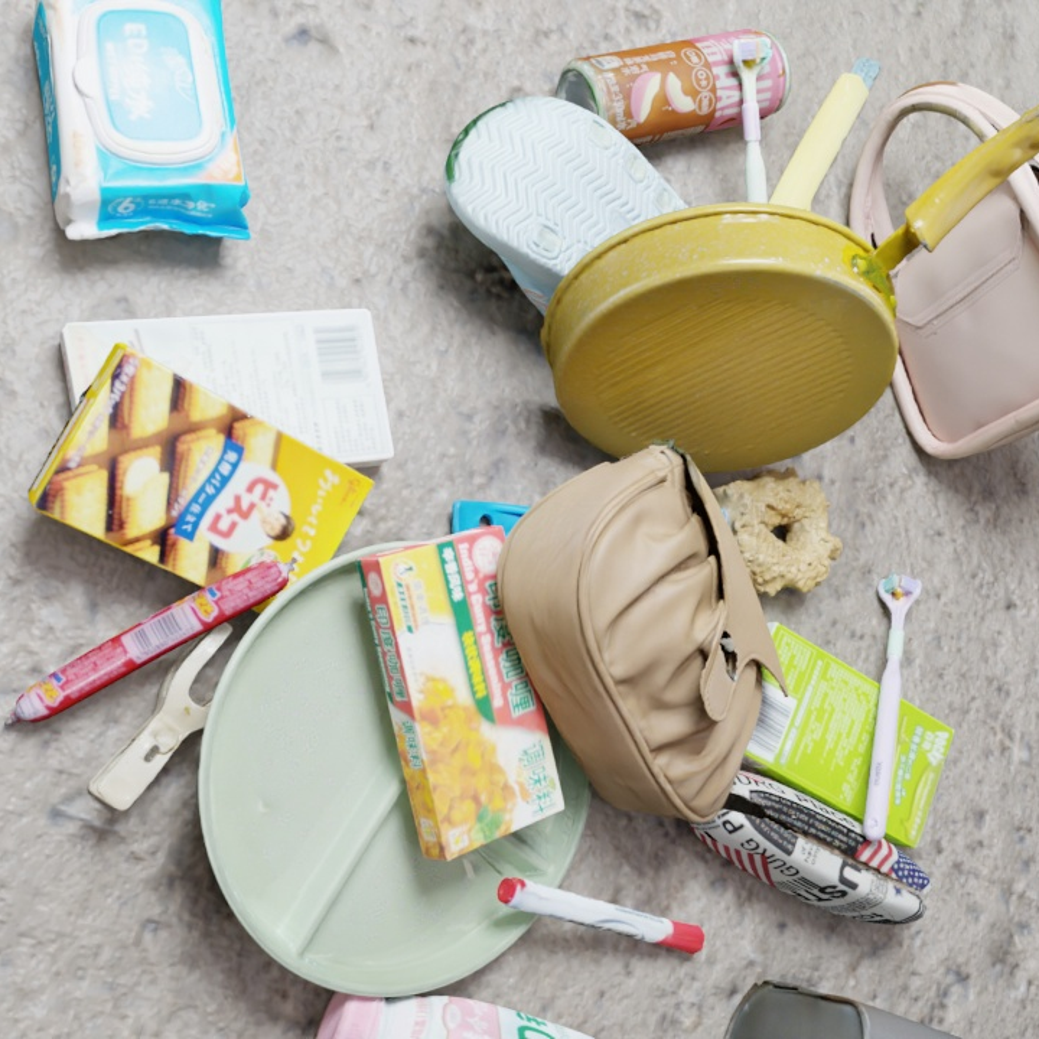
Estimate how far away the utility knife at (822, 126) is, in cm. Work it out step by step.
Edge pixels: (863, 58), (788, 206)
True size across the view ≈ 11.4 cm
Apparent size = √((863 − 788)² + (206 − 58)²) = 166 px
Focal length ≈ 1320 px
Distance from the camera = focal length × true size / apparent size = 1320 × 11.4 / 166 = 90.7 cm
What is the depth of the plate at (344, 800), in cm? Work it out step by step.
Edge pixels: (231, 653), (528, 930)
True size across the view ≈ 21.0 cm
Apparent size = √((528 − 231)² + (930 − 653)²) = 406 px
Distance from the camera = focal length × true size / apparent size = 1320 × 21.0 / 406 = 68.3 cm
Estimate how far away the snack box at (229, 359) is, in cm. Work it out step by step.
Edge pixels: (71, 399), (383, 384)
True size across the view ≈ 16.3 cm
Apparent size = √((383 − 71)² + (399 − 384)²) = 312 px
Distance from the camera = focal length × true size / apparent size = 1320 × 16.3 / 312 = 69.0 cm
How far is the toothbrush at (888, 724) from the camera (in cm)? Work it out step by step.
Edge pixels: (900, 575), (864, 834)
True size across the view ≈ 16.3 cm
Apparent size = √((900 − 864)² + (834 − 575)²) = 261 px
Distance from the camera = focal length × true size / apparent size = 1320 × 16.3 / 261 = 82.4 cm
